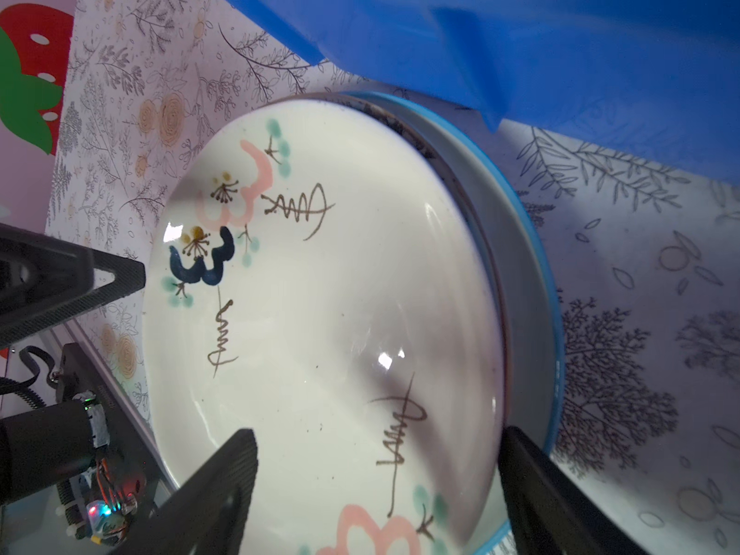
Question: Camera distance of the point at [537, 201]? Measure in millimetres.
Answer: ~118 millimetres

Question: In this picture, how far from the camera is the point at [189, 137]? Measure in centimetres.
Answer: ~24 centimetres

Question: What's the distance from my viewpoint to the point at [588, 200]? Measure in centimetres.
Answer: ~11 centimetres

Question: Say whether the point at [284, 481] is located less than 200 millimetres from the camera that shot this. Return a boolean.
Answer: true

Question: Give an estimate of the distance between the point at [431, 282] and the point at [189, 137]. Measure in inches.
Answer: ~9 inches

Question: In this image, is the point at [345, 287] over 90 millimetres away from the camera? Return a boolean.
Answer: true

